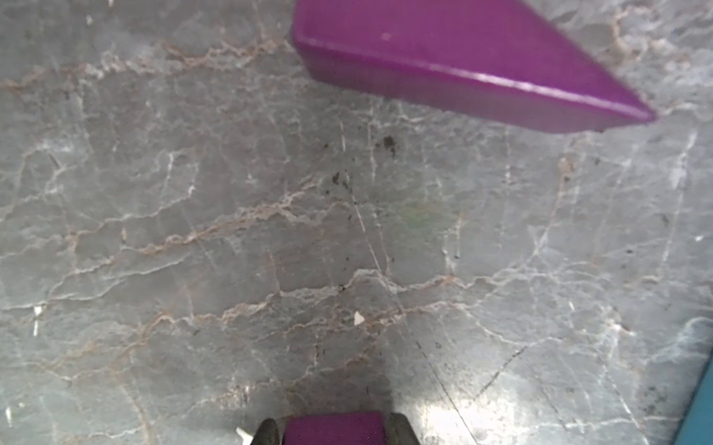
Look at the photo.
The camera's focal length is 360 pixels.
Looking through the camera, the spot at 312,195 is about 0.087m away.
The distance separating the spot at 471,342 and the spot at 678,324 is roughly 0.050m.
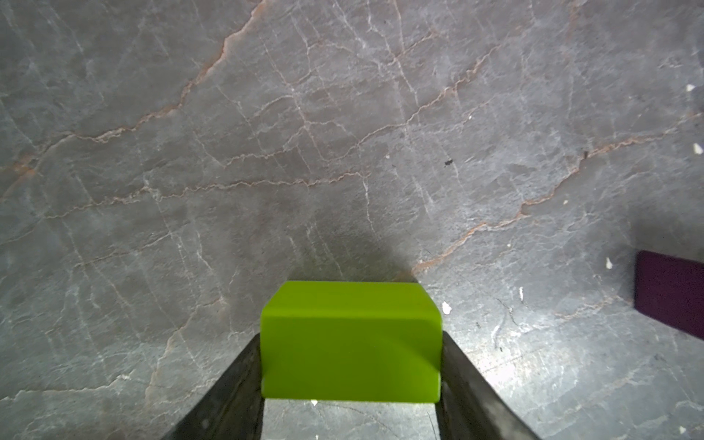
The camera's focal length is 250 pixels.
Looking through the camera, the spot at 574,304 is about 0.106m away.
The distance separating the spot at 236,151 and the spot at 172,368 is roughly 0.095m.
